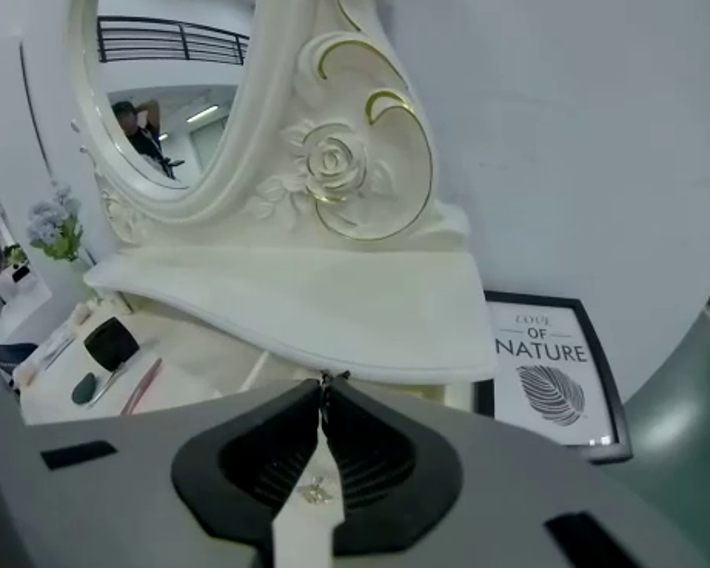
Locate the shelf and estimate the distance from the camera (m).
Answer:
(301, 285), 0.215 m

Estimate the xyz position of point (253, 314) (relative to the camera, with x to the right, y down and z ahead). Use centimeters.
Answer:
(-8.8, 2.8, 19.1)

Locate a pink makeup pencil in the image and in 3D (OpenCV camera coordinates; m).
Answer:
(142, 385), at (-0.271, 0.140, 0.221)

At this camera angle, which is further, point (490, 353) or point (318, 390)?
point (490, 353)

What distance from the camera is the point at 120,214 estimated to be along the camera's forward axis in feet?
1.06

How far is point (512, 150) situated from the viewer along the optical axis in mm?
187

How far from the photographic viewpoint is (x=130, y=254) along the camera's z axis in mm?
367

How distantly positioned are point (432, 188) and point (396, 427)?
0.580 ft

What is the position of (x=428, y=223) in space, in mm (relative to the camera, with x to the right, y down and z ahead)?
(69, -55, 208)

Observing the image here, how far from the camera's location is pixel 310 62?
0.14 m

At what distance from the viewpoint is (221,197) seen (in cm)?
23.9

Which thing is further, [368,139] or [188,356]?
[188,356]

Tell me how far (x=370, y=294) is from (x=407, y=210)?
83 millimetres

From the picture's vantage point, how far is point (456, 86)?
6.51 inches

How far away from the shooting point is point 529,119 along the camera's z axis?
0.16m

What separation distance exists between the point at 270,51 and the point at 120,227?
50.7cm

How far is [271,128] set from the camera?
0.18 metres

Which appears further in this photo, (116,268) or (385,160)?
(116,268)

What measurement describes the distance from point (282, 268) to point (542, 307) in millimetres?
318
